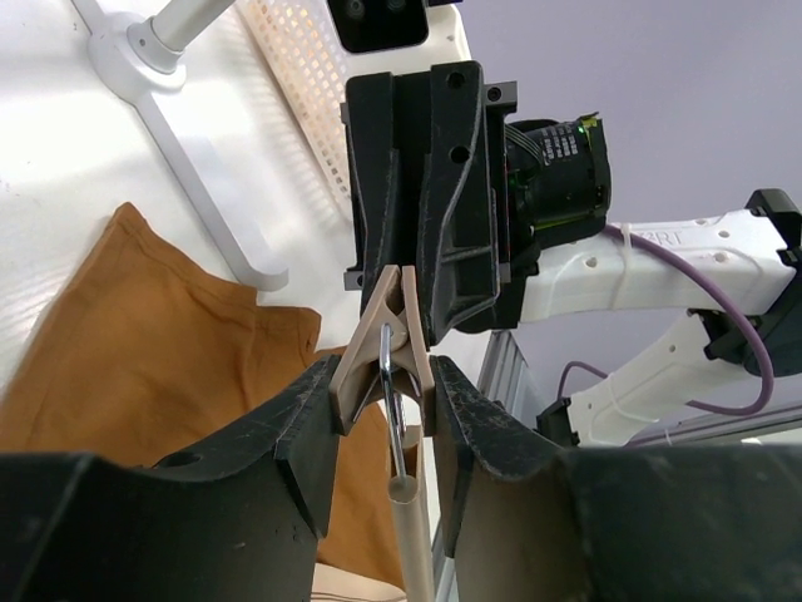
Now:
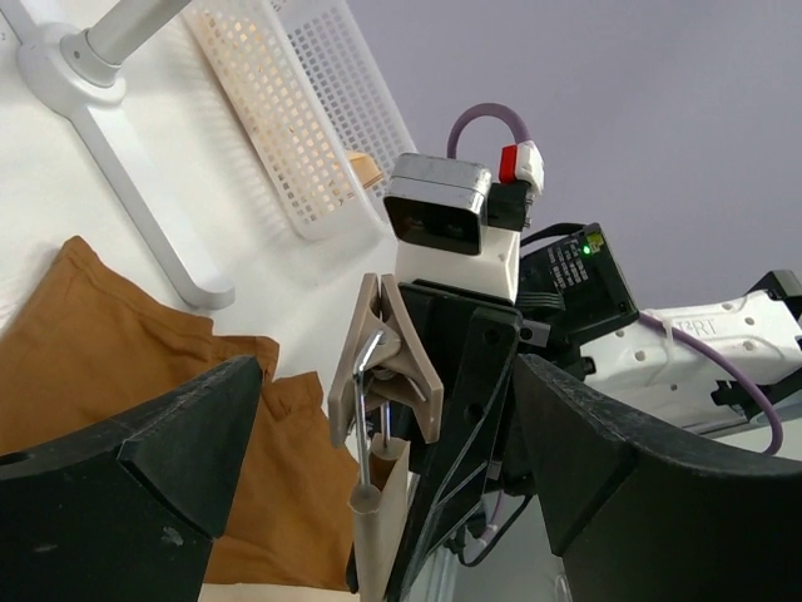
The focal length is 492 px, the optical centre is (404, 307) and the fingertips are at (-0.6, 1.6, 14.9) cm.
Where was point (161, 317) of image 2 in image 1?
[206, 286]
